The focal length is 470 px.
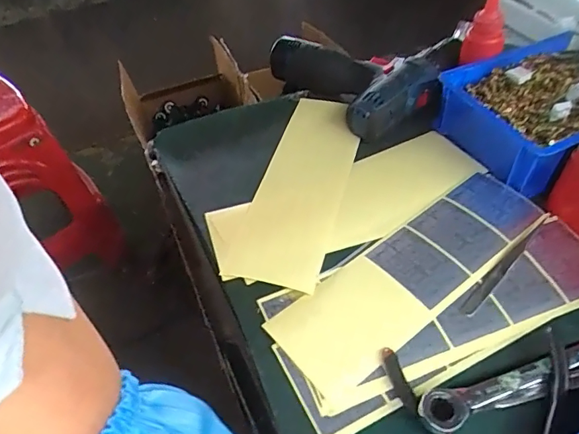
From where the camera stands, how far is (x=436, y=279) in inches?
15.87

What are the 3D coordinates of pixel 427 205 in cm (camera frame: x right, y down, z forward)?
(13.5, -1.1, 46.4)

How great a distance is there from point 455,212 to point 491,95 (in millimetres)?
128

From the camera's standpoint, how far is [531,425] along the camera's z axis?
1.078 ft

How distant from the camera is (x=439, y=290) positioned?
396mm

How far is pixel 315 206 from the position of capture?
489 millimetres

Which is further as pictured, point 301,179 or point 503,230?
point 301,179

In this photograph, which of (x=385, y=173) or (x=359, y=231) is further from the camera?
(x=385, y=173)

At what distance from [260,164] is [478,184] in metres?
0.224

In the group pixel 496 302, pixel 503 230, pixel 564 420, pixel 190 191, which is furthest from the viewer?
pixel 190 191

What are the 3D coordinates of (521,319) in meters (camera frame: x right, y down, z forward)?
(0.184, 0.082, 0.377)

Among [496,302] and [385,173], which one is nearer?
[496,302]

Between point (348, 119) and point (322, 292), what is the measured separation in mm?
213

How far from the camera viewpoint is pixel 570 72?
1.591ft

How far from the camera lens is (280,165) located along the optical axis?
507 millimetres

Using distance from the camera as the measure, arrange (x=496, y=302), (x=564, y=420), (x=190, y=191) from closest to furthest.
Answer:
(x=564, y=420)
(x=496, y=302)
(x=190, y=191)

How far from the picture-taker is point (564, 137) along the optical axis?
16.90 inches

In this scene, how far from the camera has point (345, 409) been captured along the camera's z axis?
1.115 feet

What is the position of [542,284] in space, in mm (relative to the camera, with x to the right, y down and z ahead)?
(211, 57, 396)

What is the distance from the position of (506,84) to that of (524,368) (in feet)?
0.959

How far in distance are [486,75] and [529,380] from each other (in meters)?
0.326

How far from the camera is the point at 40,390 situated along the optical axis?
6.24 inches

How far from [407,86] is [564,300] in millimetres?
264
